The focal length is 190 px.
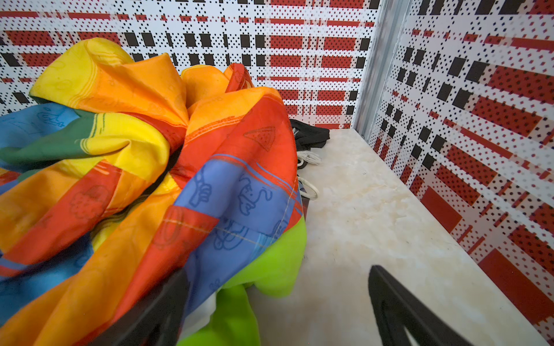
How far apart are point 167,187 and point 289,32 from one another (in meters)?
0.396

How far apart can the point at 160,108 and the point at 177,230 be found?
115 millimetres

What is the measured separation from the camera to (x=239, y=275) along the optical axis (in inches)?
5.12

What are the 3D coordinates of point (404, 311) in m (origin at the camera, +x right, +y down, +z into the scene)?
(0.043, 0.046, 0.067)

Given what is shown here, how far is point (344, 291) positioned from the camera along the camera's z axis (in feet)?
0.638

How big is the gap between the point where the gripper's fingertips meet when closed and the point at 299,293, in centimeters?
11.8

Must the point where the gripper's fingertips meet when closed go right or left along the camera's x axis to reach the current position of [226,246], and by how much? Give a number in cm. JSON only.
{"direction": "left", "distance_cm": 3.1}

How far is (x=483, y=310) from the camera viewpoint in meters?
0.184

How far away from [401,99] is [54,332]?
0.494 metres

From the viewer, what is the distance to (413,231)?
251 millimetres

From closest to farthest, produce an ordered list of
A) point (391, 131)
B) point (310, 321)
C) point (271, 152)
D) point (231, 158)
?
point (231, 158) → point (271, 152) → point (310, 321) → point (391, 131)

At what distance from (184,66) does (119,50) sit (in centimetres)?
28.7

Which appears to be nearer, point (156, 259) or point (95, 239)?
point (156, 259)

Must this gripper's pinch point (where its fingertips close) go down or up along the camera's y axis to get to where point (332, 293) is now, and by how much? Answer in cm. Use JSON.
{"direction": "down", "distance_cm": 6.5}

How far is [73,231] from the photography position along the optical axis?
0.099 metres

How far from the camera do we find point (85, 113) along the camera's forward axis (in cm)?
15.4

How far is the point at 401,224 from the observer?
0.260m

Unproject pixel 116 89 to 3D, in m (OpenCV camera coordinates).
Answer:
(-0.141, -0.064, 0.167)

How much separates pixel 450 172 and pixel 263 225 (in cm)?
32.4

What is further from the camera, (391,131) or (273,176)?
(391,131)

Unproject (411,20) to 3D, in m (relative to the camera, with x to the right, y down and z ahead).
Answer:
(0.243, -0.258, 0.358)

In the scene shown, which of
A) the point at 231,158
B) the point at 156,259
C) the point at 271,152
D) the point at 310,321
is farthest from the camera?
the point at 310,321

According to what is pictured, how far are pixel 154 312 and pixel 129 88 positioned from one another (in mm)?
164

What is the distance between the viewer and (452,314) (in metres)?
0.181

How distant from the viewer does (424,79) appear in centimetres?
33.5

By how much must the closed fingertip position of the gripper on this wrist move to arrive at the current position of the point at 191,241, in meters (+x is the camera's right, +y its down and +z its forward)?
(-0.038, -0.021, -0.010)

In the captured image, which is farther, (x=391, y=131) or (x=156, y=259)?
(x=391, y=131)
